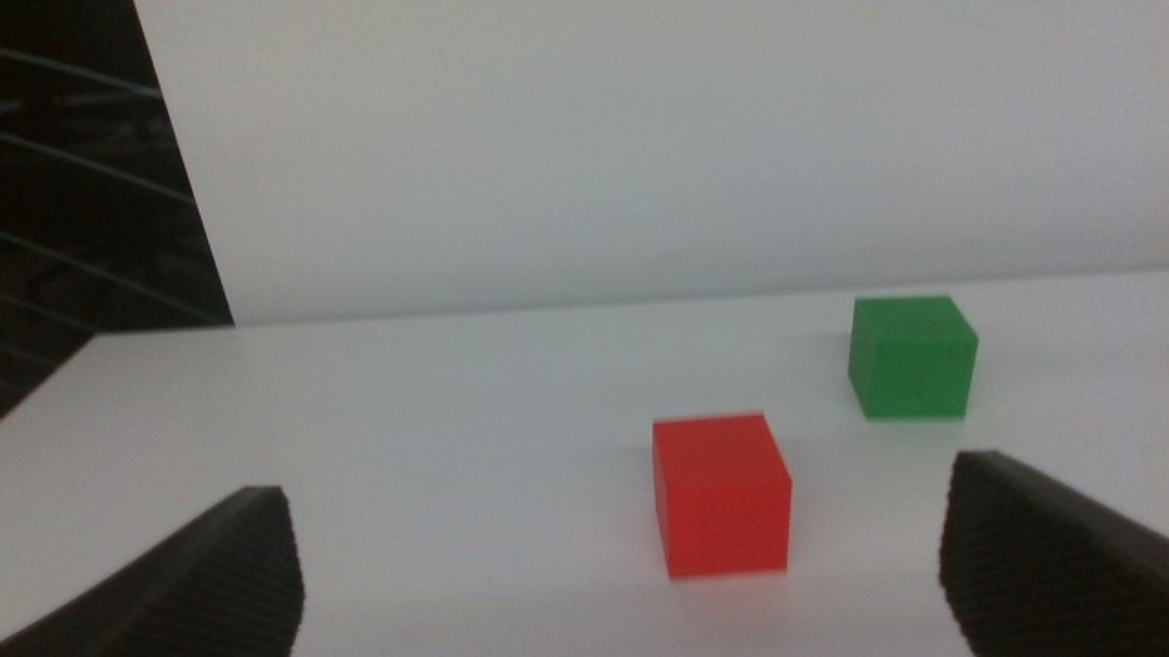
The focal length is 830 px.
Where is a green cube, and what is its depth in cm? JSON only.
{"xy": [912, 356], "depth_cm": 43.1}
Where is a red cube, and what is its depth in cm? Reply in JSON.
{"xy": [720, 493], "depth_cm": 33.3}
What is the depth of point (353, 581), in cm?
36.6
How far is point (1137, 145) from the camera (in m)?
0.59
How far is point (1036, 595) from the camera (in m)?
0.10
